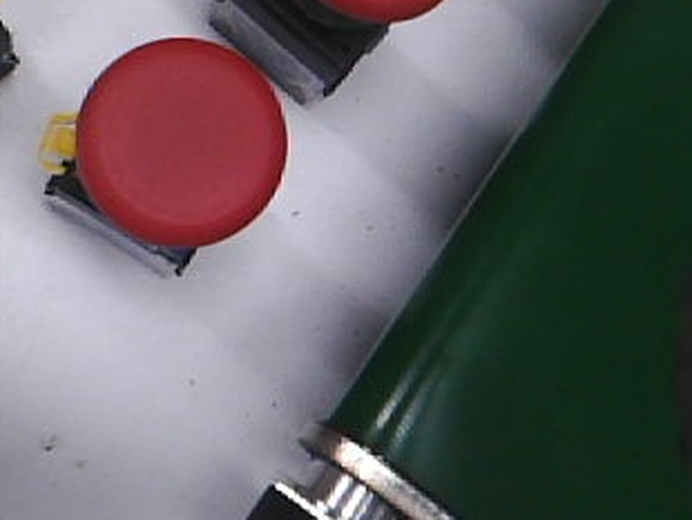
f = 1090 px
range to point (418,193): 28 centimetres.
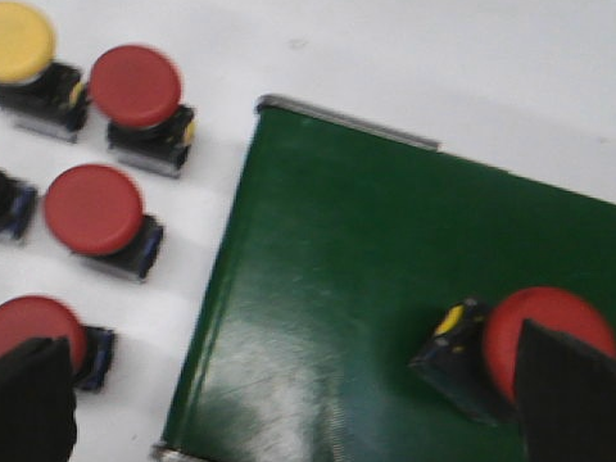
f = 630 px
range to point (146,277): 31 centimetres.
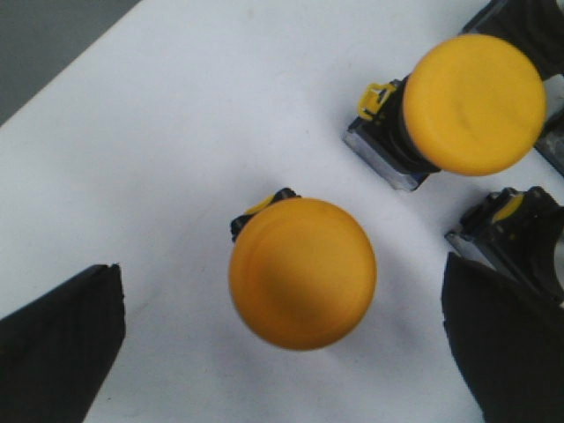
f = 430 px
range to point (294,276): 11 centimetres.
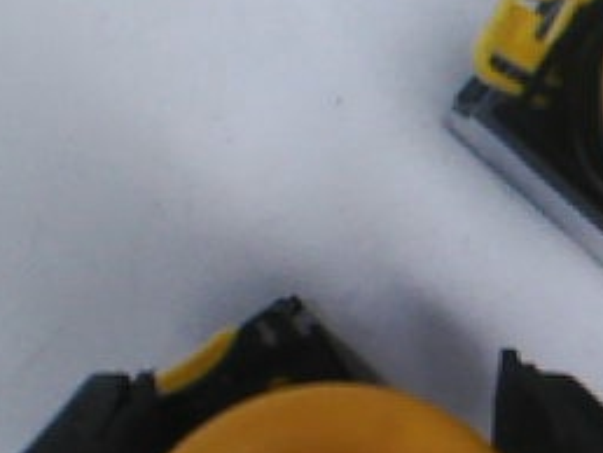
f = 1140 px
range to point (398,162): 17 centimetres.
